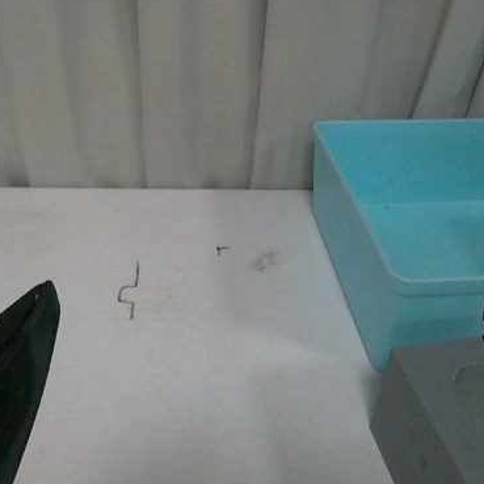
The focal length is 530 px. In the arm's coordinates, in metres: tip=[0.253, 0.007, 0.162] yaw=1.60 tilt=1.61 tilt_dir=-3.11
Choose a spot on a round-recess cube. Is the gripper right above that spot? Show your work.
Round-recess cube: at (443, 420)
Going straight down, the gripper lands: below the image
Offset right in the image ~ 0.117 m
Offset up in the image ~ 0.102 m
Image right, in the arm's axes = (cos(yaw), sin(yaw)) = (cos(1.60), sin(1.60)) = (-0.029, 1.000)
Image up, in the arm's axes = (-sin(yaw), cos(yaw)) = (-1.000, -0.029)
Move = offset right * image right + offset up * image up = 0.117 * (-0.029, 1.000) + 0.102 * (-1.000, -0.029) = (-0.105, 0.114) m
Target = tip + move = (0.253, 0.007) + (-0.105, 0.114) = (0.148, 0.121) m
Distance to move = sqrt((-0.105)**2 + 0.114**2) = 0.155 m
Lined up (within 0.02 m)? 0.155 >= 0.02, so no
